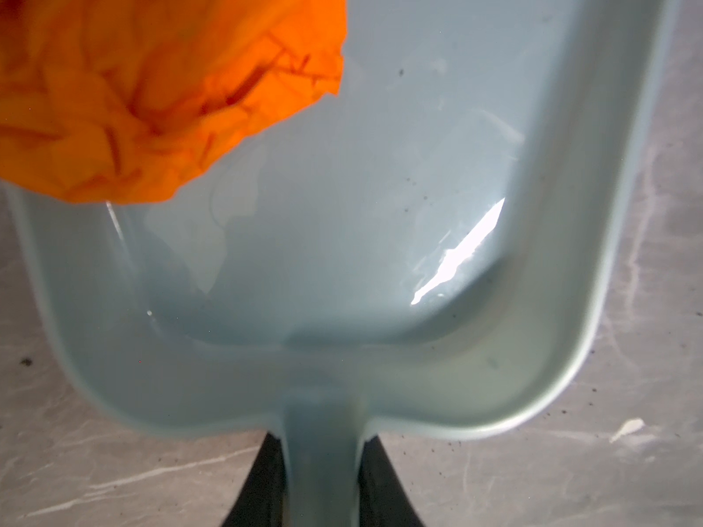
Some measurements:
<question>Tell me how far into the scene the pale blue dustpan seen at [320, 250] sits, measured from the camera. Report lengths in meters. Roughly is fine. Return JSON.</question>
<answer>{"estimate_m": 0.08}</answer>
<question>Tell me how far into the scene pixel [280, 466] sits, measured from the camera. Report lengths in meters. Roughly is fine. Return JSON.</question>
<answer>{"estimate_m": 0.08}</answer>
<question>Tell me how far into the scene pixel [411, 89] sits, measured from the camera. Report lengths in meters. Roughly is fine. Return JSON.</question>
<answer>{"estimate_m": 0.07}</answer>
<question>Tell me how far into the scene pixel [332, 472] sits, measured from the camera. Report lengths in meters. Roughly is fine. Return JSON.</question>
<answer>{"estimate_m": 0.07}</answer>
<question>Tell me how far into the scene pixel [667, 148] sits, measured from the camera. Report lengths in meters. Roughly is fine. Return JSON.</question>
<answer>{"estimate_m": 0.08}</answer>
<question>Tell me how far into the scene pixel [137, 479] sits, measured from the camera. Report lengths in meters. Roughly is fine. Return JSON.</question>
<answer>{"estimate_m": 0.11}</answer>
